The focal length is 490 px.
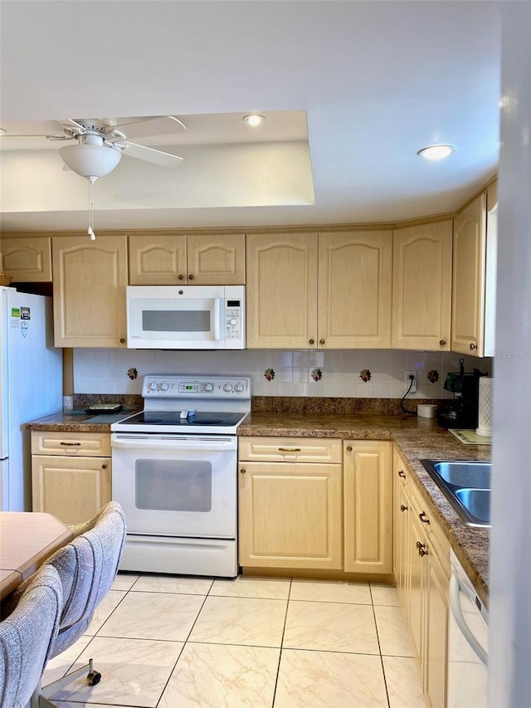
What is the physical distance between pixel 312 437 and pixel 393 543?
2.36ft

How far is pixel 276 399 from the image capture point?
332 centimetres

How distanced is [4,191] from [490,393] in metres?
2.78

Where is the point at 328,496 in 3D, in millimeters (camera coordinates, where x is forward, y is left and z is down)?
(2797, -354, 808)

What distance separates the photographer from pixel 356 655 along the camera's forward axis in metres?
2.17

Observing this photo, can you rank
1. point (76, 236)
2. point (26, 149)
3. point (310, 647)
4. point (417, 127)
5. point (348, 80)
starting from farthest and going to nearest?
point (76, 236), point (26, 149), point (310, 647), point (417, 127), point (348, 80)

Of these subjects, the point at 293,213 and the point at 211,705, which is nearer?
the point at 211,705

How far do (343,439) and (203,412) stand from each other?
1.01m

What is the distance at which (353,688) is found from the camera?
1968 mm

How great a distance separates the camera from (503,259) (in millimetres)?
569

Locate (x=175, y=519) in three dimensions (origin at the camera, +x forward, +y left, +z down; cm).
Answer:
(286, 52, 96)

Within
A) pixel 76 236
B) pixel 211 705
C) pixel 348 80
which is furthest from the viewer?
pixel 76 236

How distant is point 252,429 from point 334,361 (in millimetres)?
804

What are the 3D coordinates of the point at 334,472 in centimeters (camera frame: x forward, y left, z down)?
(279, -39, 67)

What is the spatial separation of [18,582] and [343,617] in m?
1.70

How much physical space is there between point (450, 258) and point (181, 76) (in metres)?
1.87

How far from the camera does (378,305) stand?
2959 millimetres

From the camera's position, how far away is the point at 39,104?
1441 mm

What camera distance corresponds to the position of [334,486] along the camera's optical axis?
9.15 feet

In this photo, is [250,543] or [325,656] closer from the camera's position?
[325,656]

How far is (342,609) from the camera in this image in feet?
8.34

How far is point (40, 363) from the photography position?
318cm

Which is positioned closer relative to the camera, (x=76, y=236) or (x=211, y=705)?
(x=211, y=705)
